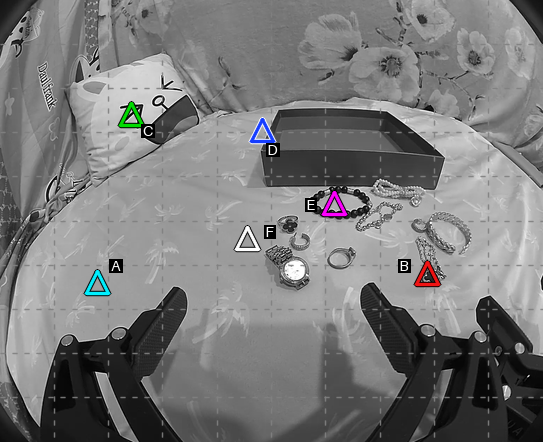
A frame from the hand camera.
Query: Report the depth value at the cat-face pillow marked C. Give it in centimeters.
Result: About 40.2 cm.
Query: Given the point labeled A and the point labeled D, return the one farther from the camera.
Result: The more distant is the point labeled D.
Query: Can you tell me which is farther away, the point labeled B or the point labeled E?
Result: Probably the point labeled E.
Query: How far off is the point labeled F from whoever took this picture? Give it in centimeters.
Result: Estimated at 20.6 cm.
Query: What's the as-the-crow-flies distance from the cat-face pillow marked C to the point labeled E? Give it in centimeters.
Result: 50.8 cm
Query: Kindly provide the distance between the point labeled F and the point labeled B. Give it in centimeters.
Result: approx 16.9 cm
